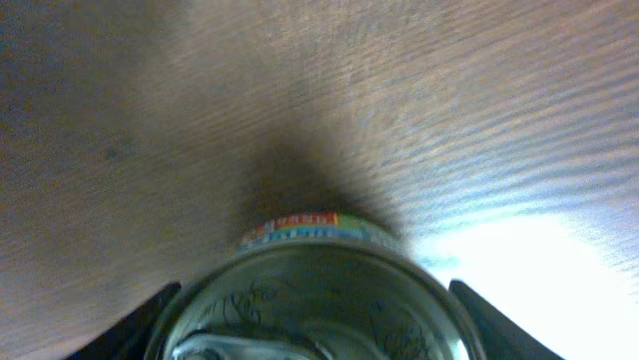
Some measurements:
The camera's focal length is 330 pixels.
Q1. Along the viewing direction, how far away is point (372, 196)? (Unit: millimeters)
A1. 114 millimeters

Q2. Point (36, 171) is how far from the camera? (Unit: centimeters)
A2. 11.8 centimeters

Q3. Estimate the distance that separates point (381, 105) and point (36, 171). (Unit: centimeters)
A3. 12.7 centimeters

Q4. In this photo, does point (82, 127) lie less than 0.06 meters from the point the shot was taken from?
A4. no

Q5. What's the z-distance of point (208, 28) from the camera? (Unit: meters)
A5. 0.110 meters

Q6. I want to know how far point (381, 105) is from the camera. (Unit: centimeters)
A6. 11.0 centimeters

